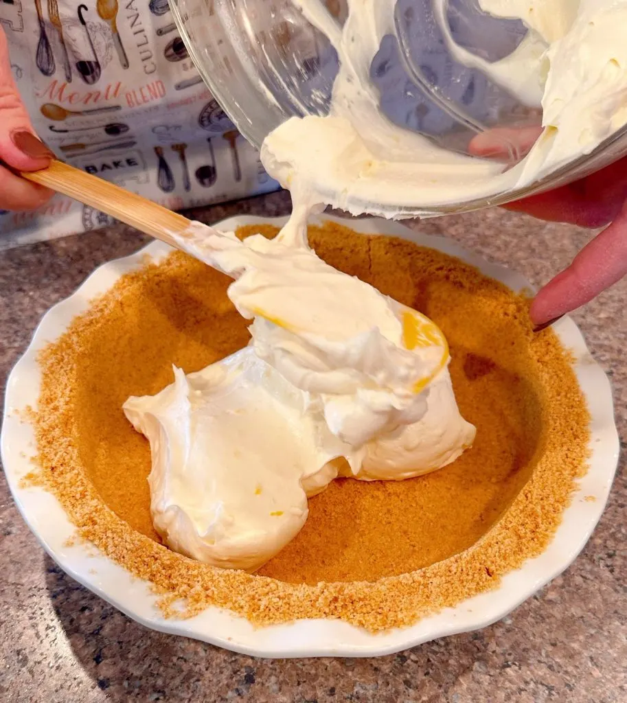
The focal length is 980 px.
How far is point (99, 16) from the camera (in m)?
0.503
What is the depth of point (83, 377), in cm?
46.9
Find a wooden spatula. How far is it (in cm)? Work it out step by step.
Position in the image: (111, 201)
Edge pixels: (23, 171), (184, 231)
Size in pixels = √((184 - 23)² + (231 - 171)²) = 172 px
Real size ≈ 7.8 cm
Distance from the camera = focal length · real size / size in pixels = 980 · 7.8 / 172 = 44.4 cm
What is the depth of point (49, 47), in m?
0.511
